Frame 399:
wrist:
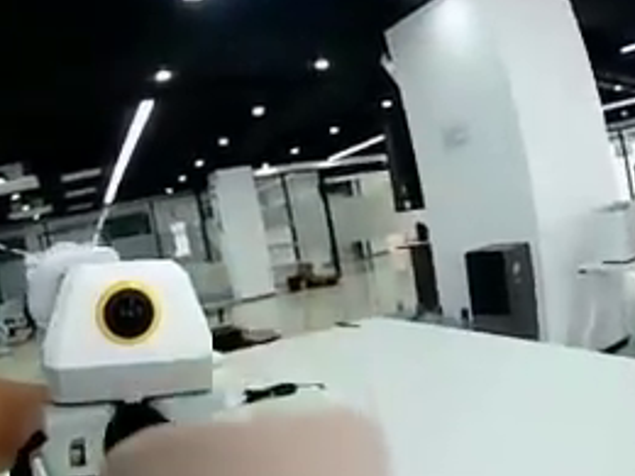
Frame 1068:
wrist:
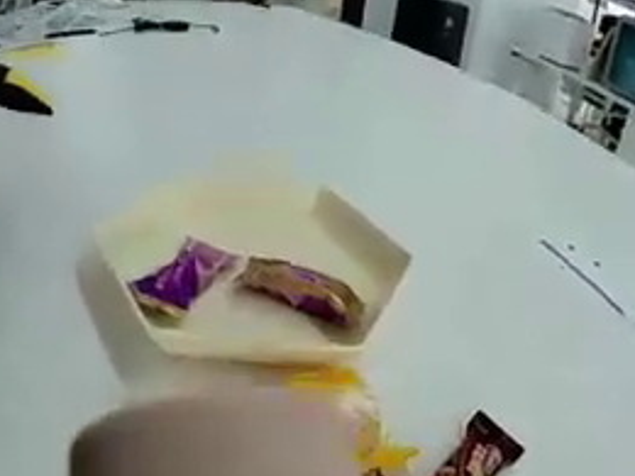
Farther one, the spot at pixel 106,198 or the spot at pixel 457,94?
the spot at pixel 457,94
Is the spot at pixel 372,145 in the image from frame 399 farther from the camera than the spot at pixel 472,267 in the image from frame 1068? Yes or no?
yes
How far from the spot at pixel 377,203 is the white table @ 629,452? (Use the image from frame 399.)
17.9 feet
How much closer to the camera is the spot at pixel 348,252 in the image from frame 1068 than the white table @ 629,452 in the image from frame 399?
0.9 feet
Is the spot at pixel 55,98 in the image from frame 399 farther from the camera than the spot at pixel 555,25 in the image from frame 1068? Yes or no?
yes
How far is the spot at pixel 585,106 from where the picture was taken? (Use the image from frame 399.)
10.3 feet
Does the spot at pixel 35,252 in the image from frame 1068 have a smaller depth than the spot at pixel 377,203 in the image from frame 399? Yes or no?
yes
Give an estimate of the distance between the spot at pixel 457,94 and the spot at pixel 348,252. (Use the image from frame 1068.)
2.5 feet
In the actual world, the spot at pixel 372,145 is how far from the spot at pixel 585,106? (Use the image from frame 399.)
9.9 feet
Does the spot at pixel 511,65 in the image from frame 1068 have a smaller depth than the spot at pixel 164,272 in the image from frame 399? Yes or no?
no
